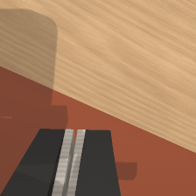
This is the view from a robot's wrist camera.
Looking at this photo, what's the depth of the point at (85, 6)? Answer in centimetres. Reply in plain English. Roughly 13.5 centimetres from the viewpoint.
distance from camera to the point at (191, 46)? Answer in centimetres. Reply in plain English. It's 14.2 centimetres away.
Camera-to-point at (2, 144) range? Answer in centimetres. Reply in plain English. About 17.9 centimetres.
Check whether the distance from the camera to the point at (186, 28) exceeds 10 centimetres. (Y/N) Y
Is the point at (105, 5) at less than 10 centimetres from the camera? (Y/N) N
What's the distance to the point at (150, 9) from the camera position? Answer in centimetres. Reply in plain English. Estimated at 13.4 centimetres.
